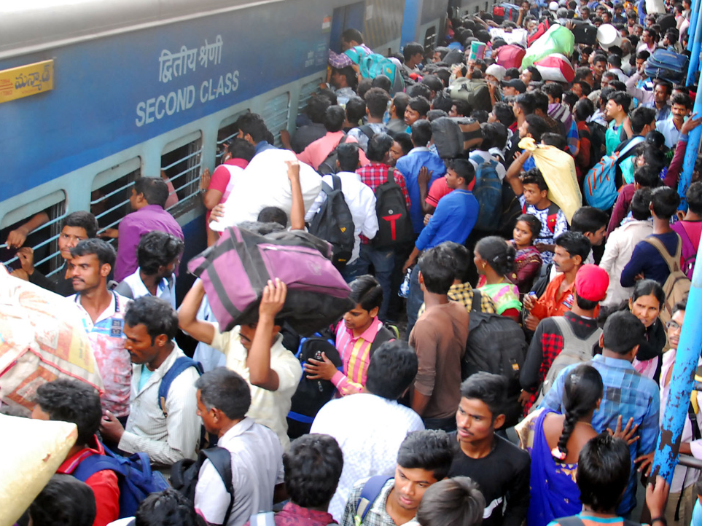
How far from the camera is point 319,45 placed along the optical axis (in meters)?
7.23

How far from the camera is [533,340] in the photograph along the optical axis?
3.76 meters

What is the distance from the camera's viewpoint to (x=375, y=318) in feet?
12.4

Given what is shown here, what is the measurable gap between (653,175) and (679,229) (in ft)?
2.65

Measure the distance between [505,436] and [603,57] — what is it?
7.60 meters

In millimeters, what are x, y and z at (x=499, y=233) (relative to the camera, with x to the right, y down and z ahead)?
(1084, -216, 6354)

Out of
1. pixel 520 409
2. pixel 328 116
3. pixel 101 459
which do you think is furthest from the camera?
pixel 328 116

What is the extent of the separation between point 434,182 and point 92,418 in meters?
3.56

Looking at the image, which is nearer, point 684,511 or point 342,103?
point 684,511

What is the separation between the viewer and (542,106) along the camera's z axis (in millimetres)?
7089

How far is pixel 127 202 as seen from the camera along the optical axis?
465 centimetres

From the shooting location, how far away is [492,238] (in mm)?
4338

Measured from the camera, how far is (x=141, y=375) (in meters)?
3.21

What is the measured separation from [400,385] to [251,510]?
666 millimetres

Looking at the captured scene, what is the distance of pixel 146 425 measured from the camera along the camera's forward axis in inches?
128

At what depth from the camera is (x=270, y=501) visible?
287cm

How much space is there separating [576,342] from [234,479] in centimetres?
167

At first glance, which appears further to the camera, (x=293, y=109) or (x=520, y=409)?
(x=293, y=109)

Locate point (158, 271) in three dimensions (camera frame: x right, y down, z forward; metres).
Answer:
(-0.83, 0.04, 3.77)

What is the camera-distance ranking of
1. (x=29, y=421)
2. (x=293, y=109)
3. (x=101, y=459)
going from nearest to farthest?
(x=29, y=421), (x=101, y=459), (x=293, y=109)

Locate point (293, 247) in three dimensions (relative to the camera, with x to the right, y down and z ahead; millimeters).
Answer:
(-203, -55, 3065)

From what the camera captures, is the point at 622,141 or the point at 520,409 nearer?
the point at 520,409

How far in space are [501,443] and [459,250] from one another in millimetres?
1048
